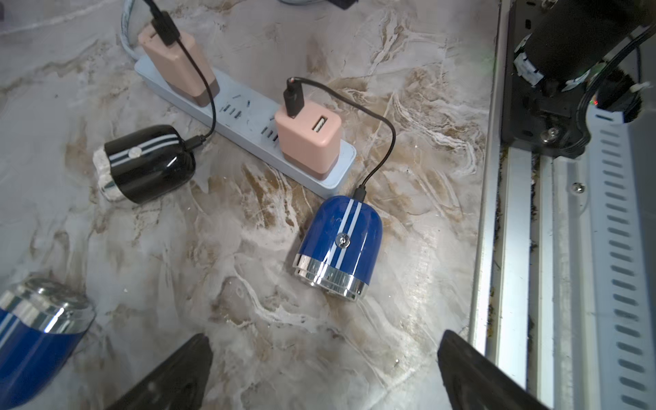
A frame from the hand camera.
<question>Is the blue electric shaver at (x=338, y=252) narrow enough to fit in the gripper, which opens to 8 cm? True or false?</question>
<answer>true</answer>
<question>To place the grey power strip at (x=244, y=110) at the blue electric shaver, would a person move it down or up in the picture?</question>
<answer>down</answer>
